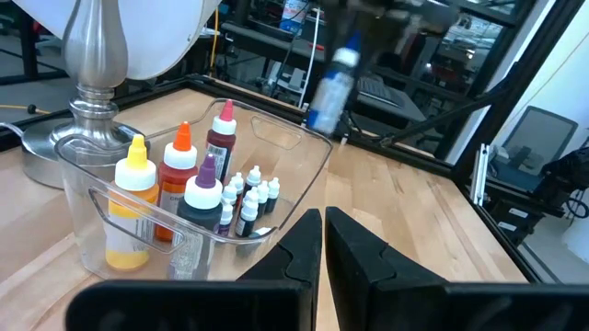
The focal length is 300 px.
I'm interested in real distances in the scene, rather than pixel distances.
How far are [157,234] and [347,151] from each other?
557mm

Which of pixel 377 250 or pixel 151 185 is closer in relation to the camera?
pixel 377 250

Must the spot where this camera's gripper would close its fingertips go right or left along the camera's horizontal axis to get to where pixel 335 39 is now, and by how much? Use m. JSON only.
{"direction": "right", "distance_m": 0.032}

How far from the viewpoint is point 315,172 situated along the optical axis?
553mm

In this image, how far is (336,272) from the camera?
8.5 cm

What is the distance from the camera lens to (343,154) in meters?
0.690

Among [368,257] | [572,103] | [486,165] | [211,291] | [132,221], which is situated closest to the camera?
[211,291]

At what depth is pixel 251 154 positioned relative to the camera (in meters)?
0.536

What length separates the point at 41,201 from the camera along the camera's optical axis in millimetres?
298

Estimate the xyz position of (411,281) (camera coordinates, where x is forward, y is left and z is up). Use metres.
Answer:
(0.057, -0.022, -0.022)

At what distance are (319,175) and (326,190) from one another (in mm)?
54

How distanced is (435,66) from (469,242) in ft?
7.047

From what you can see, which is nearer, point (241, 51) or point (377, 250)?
point (377, 250)

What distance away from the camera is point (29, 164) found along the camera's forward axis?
0.324 metres

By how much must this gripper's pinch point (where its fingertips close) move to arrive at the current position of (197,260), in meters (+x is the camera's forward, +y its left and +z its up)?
(0.085, 0.076, -0.041)

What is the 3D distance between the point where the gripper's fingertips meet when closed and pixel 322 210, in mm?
342

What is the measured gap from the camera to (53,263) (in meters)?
0.245

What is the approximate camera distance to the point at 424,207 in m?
0.574

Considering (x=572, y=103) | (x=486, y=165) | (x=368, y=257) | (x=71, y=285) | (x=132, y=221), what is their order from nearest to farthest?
(x=368, y=257), (x=132, y=221), (x=71, y=285), (x=486, y=165), (x=572, y=103)

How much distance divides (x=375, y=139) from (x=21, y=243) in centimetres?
70.6

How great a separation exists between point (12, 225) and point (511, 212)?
974mm

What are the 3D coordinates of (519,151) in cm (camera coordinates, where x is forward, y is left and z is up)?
(186.9, -140.9, 11.3)

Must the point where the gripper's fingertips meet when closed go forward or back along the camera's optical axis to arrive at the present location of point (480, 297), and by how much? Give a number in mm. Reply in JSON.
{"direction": "back", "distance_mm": 75}

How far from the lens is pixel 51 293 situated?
0.737 ft

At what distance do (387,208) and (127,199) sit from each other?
0.427 metres

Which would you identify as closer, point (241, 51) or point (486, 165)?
point (486, 165)

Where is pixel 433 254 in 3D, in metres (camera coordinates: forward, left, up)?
(0.435, -0.201, -0.125)
